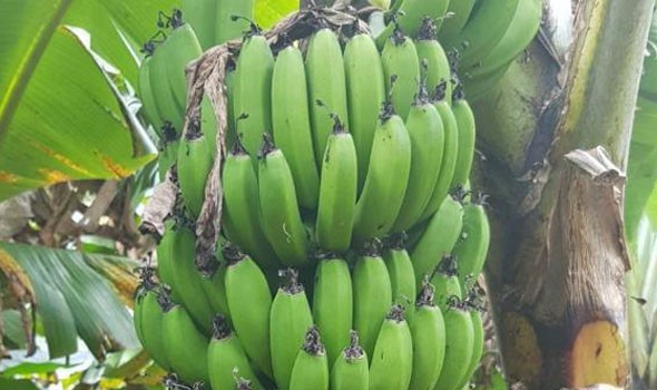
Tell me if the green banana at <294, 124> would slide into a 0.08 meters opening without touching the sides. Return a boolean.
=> true
